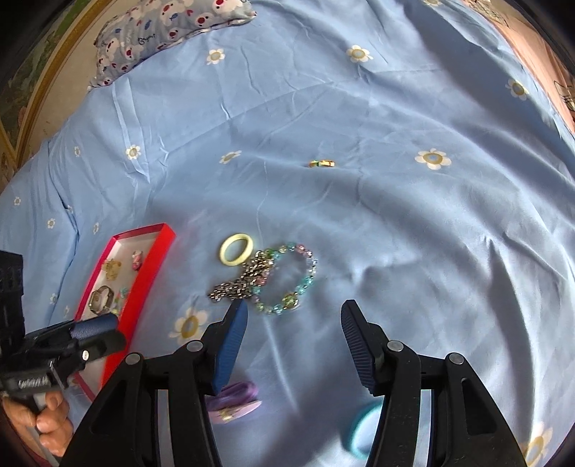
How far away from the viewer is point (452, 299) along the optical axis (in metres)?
0.123

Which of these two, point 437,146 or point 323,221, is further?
point 437,146

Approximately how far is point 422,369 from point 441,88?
0.451 meters

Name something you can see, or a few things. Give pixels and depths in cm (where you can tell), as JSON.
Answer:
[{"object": "silver chain", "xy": [241, 282]}, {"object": "red-rimmed tray", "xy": [151, 264], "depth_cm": 26.3}, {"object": "patterned pillow", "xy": [168, 28]}, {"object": "purple hair tie", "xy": [234, 399]}, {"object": "pale yellow ring", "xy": [235, 249]}, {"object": "pastel bead bracelet", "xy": [293, 278]}]

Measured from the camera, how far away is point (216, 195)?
29.9 cm

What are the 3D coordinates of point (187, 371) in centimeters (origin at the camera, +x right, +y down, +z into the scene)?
(-3.6, 4.3, 6.0)

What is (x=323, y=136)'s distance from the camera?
1.027 feet

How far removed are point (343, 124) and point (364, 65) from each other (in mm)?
154

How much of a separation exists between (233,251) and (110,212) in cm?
60.3

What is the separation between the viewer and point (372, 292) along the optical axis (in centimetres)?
15.3

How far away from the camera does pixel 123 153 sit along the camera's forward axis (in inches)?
17.44

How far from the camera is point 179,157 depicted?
45.5 centimetres

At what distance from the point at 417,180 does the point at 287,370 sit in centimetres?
20.2

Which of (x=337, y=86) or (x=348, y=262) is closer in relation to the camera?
(x=348, y=262)

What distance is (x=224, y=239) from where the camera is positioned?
251 mm

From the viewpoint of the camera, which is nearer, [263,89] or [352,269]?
[352,269]

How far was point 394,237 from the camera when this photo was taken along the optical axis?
169mm

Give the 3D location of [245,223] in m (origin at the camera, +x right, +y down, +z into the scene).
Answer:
(-0.052, -0.026, 0.246)
